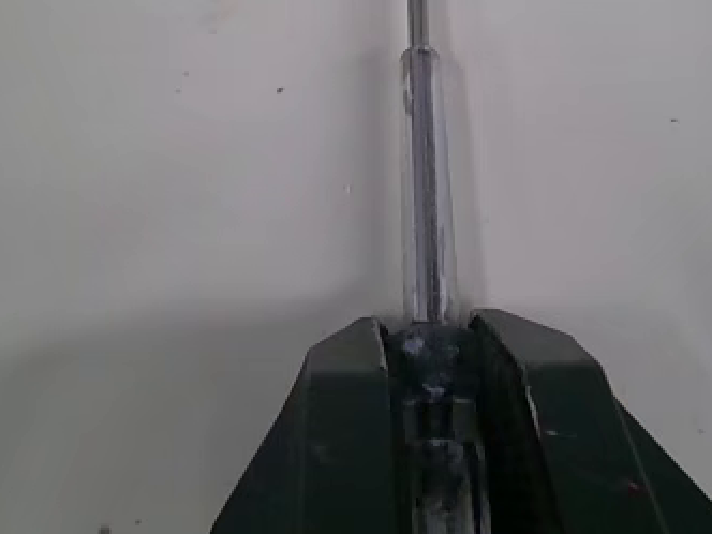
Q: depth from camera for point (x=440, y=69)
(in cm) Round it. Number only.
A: 12
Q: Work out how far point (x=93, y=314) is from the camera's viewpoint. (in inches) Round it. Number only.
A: 4
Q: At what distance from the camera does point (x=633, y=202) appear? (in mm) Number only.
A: 111
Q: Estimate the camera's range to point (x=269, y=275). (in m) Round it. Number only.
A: 0.11
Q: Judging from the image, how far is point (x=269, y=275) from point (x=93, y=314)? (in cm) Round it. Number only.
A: 2
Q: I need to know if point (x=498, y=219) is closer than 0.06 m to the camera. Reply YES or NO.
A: NO
